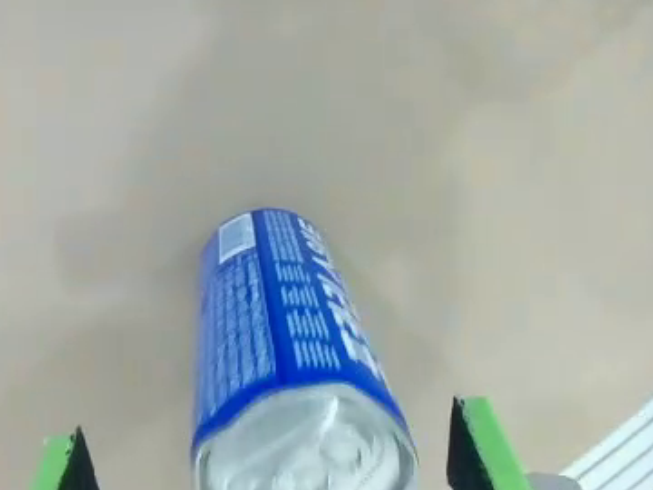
<question>Estimate the distance from the camera to the can @ <285, 360>. Give it in centimeters.</question>
<answer>14.3</answer>
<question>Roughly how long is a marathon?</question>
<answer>A marathon is about 42.2 kilometres long.</answer>
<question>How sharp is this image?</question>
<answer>Rather soft and blurry.</answer>
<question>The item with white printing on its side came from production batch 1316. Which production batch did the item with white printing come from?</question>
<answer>It came from production batch 1316.</answer>
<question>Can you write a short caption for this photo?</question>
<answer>A blue can lies on a plain beige surface between two green-tipped gripper fingers.</answer>
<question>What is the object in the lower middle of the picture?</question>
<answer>It is a blue drinks can with a silver end.</answer>
